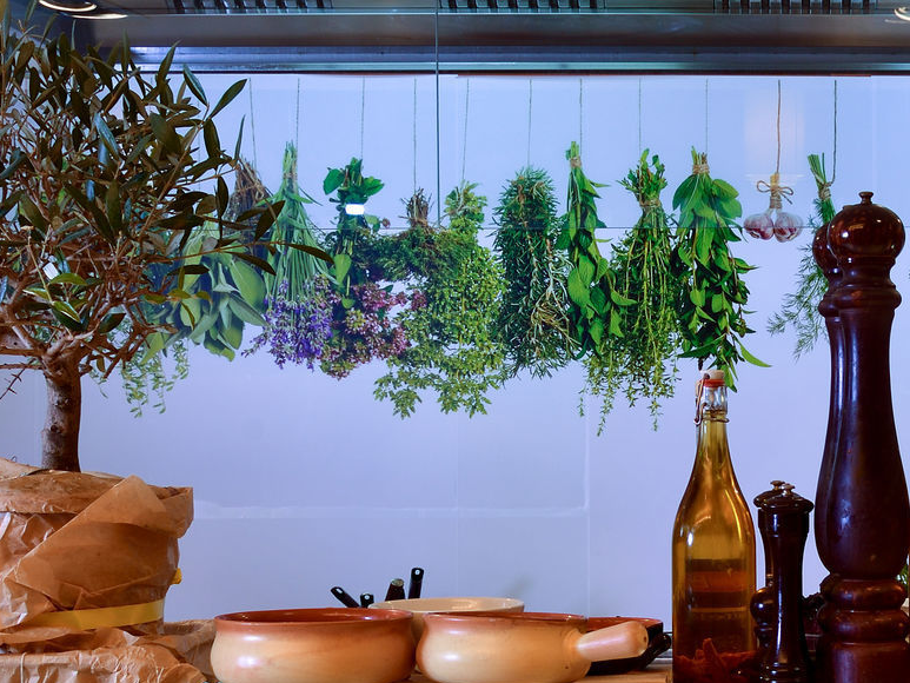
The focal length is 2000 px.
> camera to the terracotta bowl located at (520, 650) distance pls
1.96 metres.
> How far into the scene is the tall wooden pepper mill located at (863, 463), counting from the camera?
1.97 metres.
